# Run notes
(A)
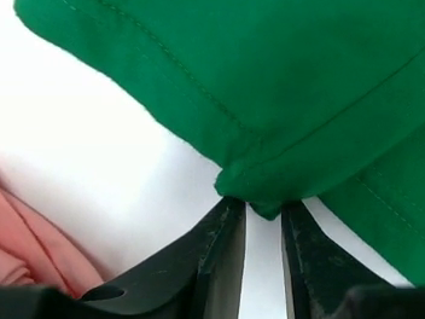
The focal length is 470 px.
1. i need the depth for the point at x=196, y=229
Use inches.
5 in
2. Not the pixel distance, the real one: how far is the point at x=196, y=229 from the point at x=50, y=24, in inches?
3 in
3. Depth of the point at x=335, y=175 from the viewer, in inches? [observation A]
5 in
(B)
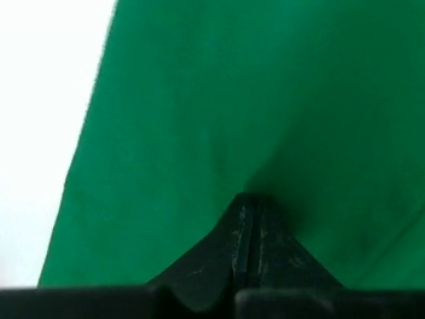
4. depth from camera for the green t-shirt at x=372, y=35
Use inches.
5 in
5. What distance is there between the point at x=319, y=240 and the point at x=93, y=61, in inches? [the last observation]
4 in
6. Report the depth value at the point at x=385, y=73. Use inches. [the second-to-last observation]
5 in
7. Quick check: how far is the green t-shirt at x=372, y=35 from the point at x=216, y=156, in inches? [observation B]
2 in
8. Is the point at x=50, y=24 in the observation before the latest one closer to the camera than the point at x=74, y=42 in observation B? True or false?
True
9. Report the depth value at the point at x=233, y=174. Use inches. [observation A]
6 in
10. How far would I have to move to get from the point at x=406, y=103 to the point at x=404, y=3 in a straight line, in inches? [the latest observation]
1 in
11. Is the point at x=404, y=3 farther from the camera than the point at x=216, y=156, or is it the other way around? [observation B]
The point at x=216, y=156
